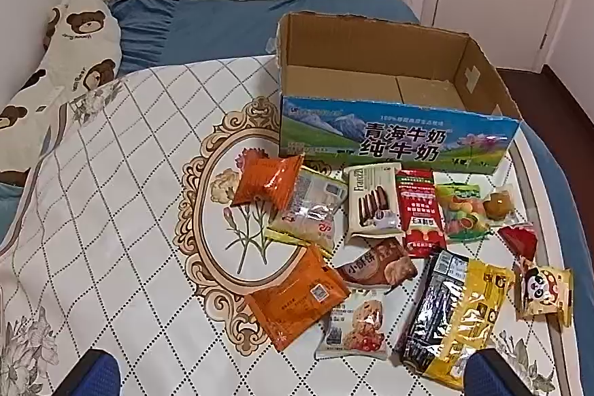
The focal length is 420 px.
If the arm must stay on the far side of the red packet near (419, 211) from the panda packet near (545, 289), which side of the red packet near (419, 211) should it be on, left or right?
Left
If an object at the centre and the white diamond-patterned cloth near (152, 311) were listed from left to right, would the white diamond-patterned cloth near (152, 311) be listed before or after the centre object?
Before
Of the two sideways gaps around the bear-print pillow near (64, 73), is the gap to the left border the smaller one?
Yes
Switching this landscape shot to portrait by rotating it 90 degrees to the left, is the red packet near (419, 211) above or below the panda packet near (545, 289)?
Below
